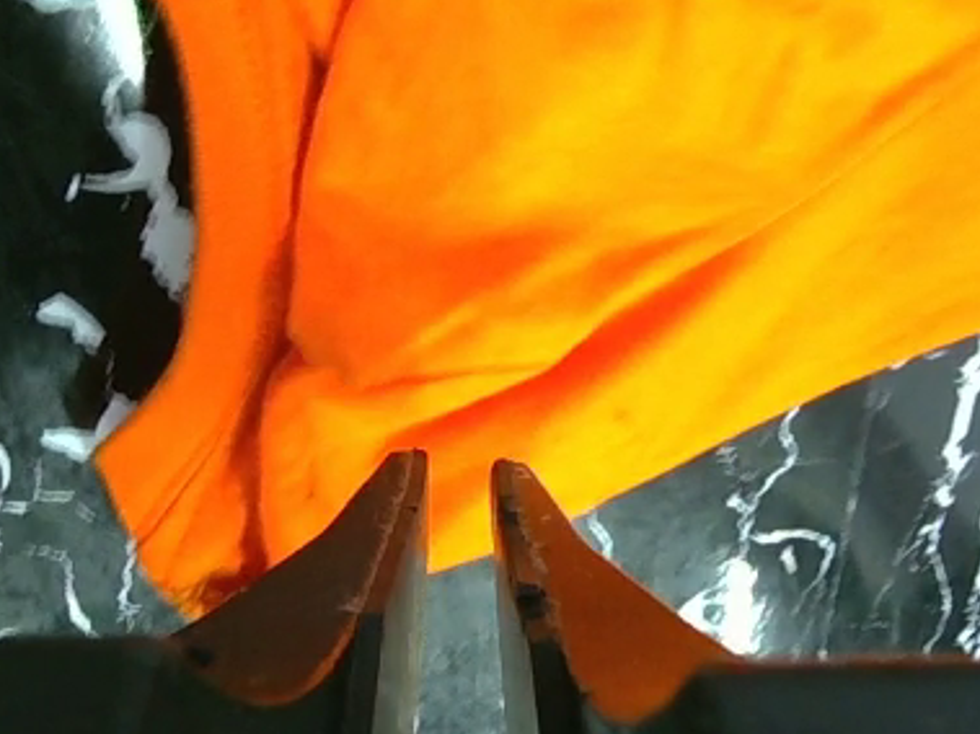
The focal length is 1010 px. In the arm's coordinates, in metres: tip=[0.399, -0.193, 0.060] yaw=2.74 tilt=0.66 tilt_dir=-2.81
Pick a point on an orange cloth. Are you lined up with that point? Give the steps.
Orange cloth: at (758, 58)
Going straight down, the gripper lands at: (378, 403)
Error right in the image ≈ 0.078 m
Error up in the image ≈ 0.053 m
Image right, in the arm's axes = (cos(yaw), sin(yaw)) = (cos(2.74), sin(2.74)) = (-0.920, 0.391)
Image up, in the arm's axes = (-sin(yaw), cos(yaw)) = (-0.391, -0.920)
Move = error right · image right + error up · image up = 0.078 · (-0.920, 0.391) + 0.053 · (-0.391, -0.920) = (-0.092, -0.018) m
New position = tip + move = (0.399, -0.193) + (-0.092, -0.018) = (0.307, -0.211) m
Distance to move = √((-0.092)² + (-0.018)²) = 0.094 m
Lined up (within 0.02 m)? 0.094 ≥ 0.02, so no
